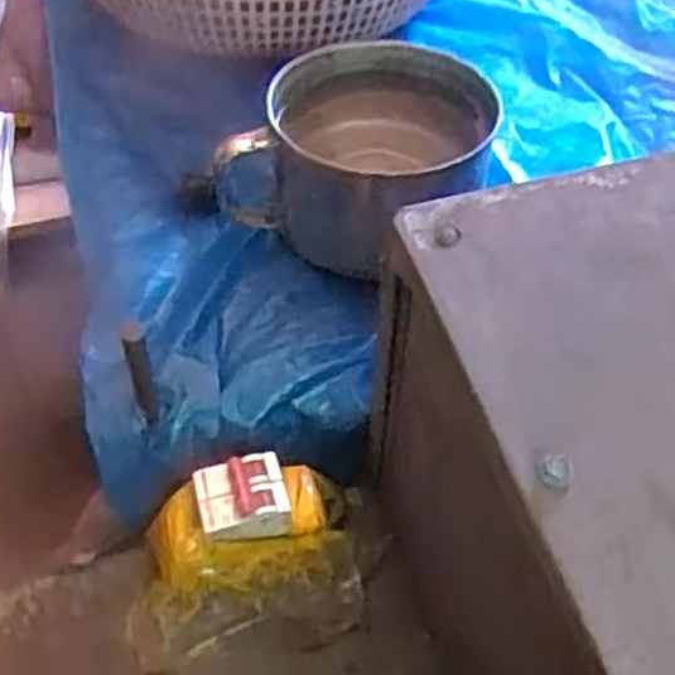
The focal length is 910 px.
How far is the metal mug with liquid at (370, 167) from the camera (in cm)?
57.4
